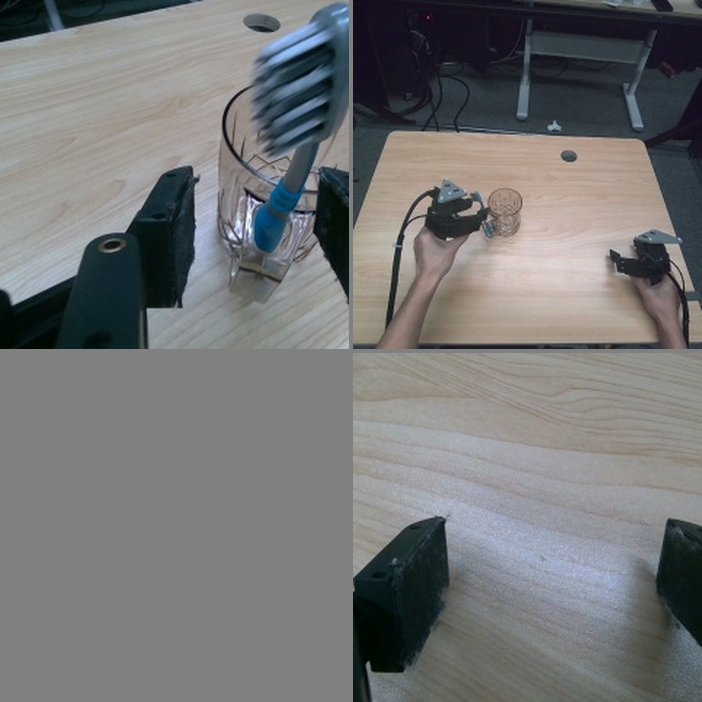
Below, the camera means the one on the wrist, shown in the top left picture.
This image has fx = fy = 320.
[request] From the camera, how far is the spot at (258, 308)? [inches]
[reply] approx. 7.6 inches
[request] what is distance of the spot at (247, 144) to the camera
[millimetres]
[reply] approx. 189 millimetres
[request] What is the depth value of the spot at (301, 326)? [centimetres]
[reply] approx. 18.4 centimetres
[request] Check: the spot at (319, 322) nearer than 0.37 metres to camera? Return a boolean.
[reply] true
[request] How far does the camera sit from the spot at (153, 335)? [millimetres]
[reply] approx. 188 millimetres
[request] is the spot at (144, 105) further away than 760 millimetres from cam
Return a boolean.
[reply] false
